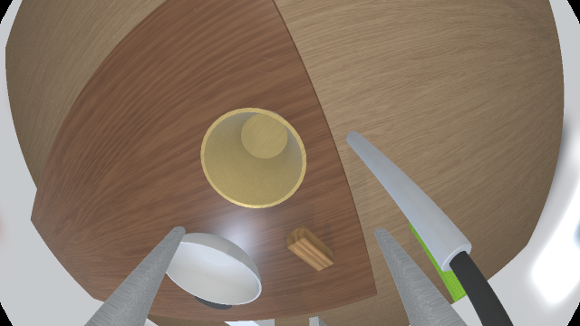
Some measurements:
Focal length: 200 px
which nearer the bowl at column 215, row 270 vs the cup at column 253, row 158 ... the cup
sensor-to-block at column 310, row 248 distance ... 25.1 cm
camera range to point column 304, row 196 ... 25.1 cm
